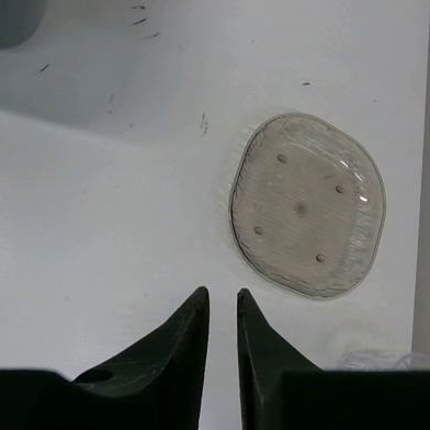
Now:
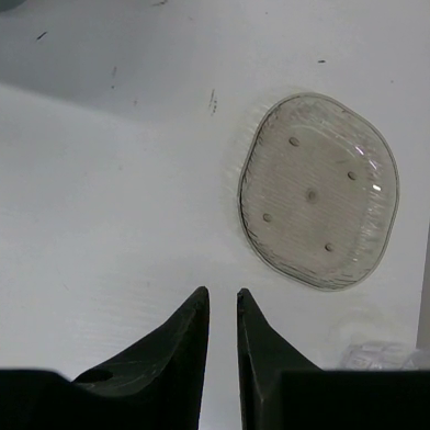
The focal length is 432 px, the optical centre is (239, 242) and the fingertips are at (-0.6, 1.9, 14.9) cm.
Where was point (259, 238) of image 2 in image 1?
[251, 250]
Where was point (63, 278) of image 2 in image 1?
[64, 289]
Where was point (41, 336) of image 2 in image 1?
[43, 344]
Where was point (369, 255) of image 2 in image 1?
[359, 264]
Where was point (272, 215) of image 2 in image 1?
[263, 228]
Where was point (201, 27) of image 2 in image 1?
[191, 56]
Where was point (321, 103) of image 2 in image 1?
[307, 122]
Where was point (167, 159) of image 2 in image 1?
[161, 177]
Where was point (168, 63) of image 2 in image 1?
[161, 89]
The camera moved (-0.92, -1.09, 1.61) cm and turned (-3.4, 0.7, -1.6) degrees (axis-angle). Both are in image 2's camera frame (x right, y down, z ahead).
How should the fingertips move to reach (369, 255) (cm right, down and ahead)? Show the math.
Same point in image 1: (359, 264)
Lens distortion: small
With the camera's turn undone = (359, 264) rotated by (3.4, -0.7, 1.6) degrees = (353, 242)
Parallax in x = 353 - 369 = -16 px
Pixels from centre = 353 - 239 = 114 px
Depth = (focal length * move right - pixels from centre * move ahead) / parallax = (432 * (-0.92) - 114 * 1.61) / (-16) = (-397.44 - 183.54) / (-16) = -580.98 / (-16) = 36.3 cm
Right of the camera = (x - centre x) * depth / focal length = (369 - 239) * 36.3 / 432 = 10.9 cm
Down from the camera = (y - centre y) * depth / focal length = (255 - 242) * 36.3 / 432 = 1.1 cm
Offset = (right, down, depth) - fingertips = (10.9, 1.1, 36.3) - (-0.6, 1.9, 14.9) = (11.5, -0.8, 21.4) cm
Between the fingers? no
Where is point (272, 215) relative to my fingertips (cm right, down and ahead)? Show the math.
Same point in image 1: (263, 228)
Lens distortion: small
With the camera's turn undone = (263, 228) rotated by (3.4, -0.7, 1.6) degrees = (259, 203)
Parallax in x = 259 - 272 = -13 px
Pixels from centre = 259 - 239 = 20 px
Depth = (focal length * move right - pixels from centre * move ahead) / parallax = (432 * (-0.92) - 20 * 1.61) / (-13) = (-397.44 - 32.2) / (-13) = -429.64 / (-13) = 33.0 cm
Right of the camera = (x - centre x) * depth / focal length = (272 - 239) * 33.0 / 432 = 2.5 cm
Down from the camera = (y - centre y) * depth / focal length = (215 - 242) * 33.0 / 432 = -2.1 cm
Offset = (right, down, depth) - fingertips = (2.5, -2.1, 33.0) - (-0.6, 1.9, 14.9) = (3.1, -4.0, 18.1) cm
Between the fingers? no
